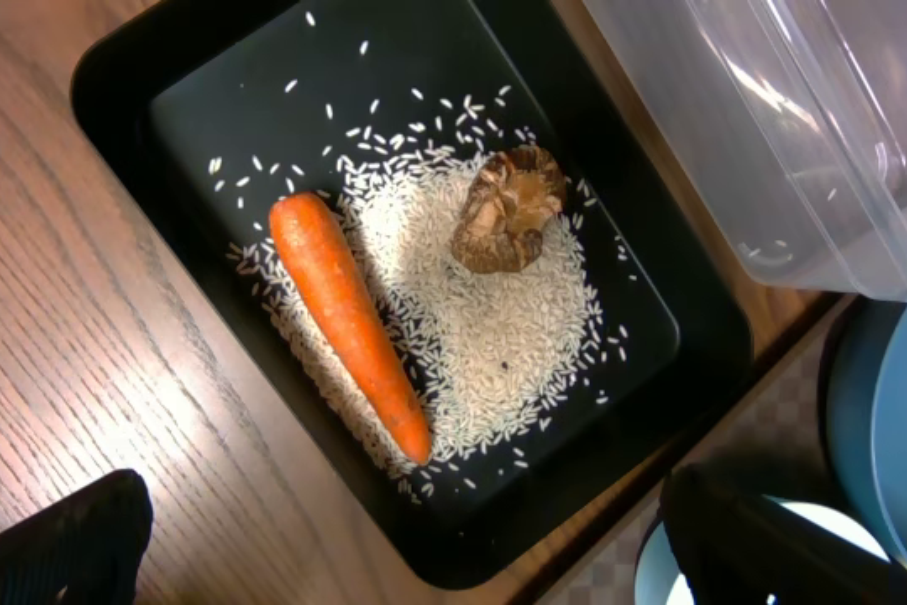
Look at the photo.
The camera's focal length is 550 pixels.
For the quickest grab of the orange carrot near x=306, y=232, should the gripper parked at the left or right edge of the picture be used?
Left.
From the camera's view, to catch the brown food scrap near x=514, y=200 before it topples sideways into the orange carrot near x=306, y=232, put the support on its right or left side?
Left.
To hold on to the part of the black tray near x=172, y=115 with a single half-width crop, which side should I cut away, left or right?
Right.
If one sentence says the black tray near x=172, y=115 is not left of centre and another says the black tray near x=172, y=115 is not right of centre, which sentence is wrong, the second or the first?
The first.
